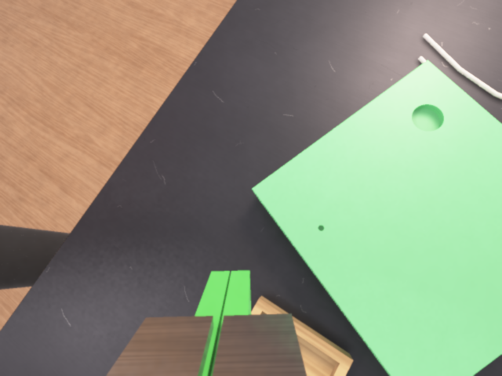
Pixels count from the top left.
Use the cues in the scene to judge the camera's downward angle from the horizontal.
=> about 73 deg
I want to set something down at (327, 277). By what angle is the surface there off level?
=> about 0 deg
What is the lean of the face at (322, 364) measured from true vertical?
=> about 90 deg
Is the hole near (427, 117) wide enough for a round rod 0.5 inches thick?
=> yep
